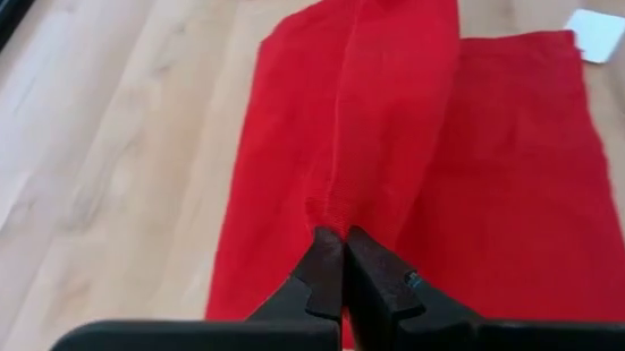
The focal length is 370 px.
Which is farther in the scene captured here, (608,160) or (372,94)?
(608,160)

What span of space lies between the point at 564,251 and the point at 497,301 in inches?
1.84

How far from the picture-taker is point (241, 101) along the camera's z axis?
0.956 feet

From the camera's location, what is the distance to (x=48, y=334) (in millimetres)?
220

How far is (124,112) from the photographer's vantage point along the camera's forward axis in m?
0.30

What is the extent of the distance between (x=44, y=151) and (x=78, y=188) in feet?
0.19

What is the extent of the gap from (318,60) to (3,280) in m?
0.27

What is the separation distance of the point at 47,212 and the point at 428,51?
0.921ft

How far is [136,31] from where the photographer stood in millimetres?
359

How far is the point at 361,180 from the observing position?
13.0 cm

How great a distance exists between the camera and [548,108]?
0.24 metres

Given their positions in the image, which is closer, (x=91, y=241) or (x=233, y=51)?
(x=91, y=241)

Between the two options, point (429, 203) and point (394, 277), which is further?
point (429, 203)

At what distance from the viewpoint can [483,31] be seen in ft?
0.94

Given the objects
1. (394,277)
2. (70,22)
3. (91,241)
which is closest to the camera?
(394,277)

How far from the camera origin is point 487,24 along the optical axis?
0.29 metres

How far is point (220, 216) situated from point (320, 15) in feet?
0.61

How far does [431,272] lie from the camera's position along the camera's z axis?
20.2cm

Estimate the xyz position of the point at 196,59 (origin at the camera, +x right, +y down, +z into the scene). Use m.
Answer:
(-0.102, -0.102, 0.324)

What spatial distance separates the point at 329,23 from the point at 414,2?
14.0 centimetres

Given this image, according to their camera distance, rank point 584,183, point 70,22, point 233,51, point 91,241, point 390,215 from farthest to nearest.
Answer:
1. point 70,22
2. point 233,51
3. point 91,241
4. point 584,183
5. point 390,215

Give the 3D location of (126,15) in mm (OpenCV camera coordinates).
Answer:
(-190, -164, 374)

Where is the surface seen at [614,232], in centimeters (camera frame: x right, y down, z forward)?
(16.3, 3.1, 19.8)
